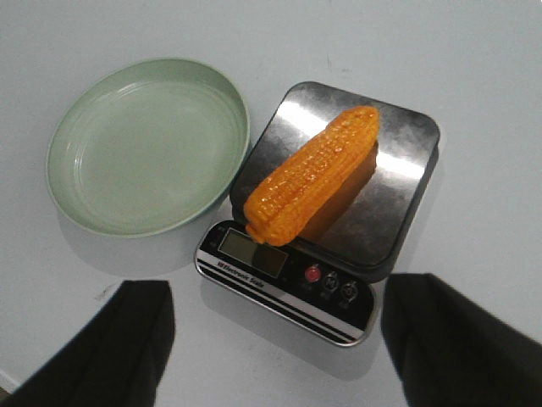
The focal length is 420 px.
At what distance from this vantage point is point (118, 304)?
9.9cm

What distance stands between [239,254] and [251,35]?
10.39 inches

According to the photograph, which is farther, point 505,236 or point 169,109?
point 169,109

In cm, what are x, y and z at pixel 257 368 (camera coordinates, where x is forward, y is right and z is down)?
(31.8, -0.9, 13.2)

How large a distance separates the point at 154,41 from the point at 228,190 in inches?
9.43

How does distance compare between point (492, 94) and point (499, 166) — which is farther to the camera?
point (492, 94)

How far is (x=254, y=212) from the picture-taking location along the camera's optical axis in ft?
0.939

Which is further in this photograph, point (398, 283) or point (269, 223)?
point (269, 223)

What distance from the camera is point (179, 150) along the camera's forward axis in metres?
0.404

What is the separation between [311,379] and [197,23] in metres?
0.399

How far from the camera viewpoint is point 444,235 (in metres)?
0.338

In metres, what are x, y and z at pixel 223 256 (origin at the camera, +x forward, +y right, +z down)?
(0.333, -0.036, 0.050)

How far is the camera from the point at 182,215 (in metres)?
0.366

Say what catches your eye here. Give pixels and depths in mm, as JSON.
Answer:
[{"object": "scale", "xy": [398, 213], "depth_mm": 311}]

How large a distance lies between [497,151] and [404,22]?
6.84 inches

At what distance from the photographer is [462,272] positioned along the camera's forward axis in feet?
1.062

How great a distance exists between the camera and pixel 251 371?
12.52 inches

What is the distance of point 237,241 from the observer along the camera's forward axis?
336 millimetres
